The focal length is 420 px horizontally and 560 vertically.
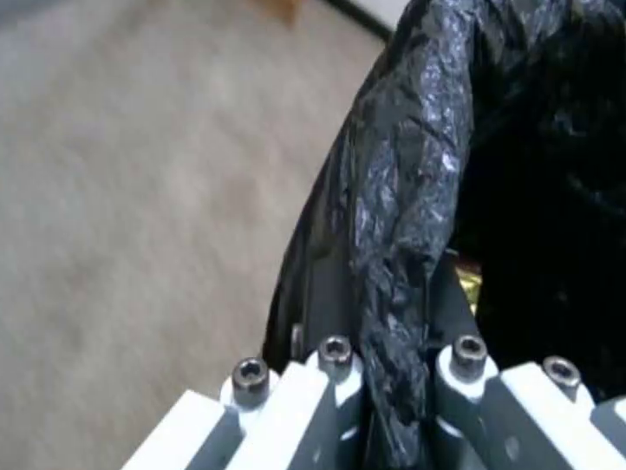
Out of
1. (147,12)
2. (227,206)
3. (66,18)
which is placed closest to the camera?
(227,206)

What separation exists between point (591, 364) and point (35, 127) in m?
0.686

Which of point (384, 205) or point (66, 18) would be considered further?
point (66, 18)

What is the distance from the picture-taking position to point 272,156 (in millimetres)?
832

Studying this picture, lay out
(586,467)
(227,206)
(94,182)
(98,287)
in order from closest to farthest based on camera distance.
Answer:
(586,467)
(98,287)
(94,182)
(227,206)

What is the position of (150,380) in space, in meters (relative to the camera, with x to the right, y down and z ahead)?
(-0.184, 0.124, 0.489)

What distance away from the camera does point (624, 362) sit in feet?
0.703

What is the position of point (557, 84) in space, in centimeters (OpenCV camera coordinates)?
(9.8, -4.5, 16.4)

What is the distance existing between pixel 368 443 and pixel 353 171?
0.180ft

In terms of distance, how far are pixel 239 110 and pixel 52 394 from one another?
54.2cm

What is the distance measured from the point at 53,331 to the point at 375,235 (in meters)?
0.484

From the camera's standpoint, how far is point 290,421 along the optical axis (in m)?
0.076

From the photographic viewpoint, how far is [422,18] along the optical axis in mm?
134

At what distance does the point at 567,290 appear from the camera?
8.80 inches

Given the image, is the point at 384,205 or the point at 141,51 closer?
the point at 384,205

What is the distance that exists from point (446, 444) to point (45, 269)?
0.539 m

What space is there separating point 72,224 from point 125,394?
19.5cm

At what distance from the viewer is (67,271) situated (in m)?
0.519

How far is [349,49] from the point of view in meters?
1.322

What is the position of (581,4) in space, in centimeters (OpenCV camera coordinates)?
(9.7, -6.2, 14.8)

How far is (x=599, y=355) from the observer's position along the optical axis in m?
0.221

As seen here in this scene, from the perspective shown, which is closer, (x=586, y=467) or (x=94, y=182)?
(x=586, y=467)

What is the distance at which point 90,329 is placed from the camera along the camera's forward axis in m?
0.493
